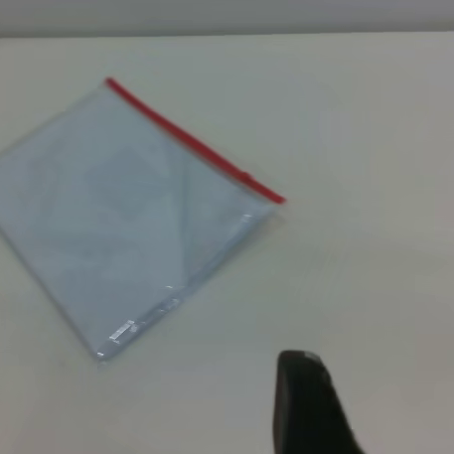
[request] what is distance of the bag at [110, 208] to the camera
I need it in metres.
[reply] Seen from the camera, the bag at [110, 208] lies at a depth of 0.646 metres.
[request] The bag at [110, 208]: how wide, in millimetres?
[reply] From the image, the width of the bag at [110, 208] is estimated at 231 millimetres.
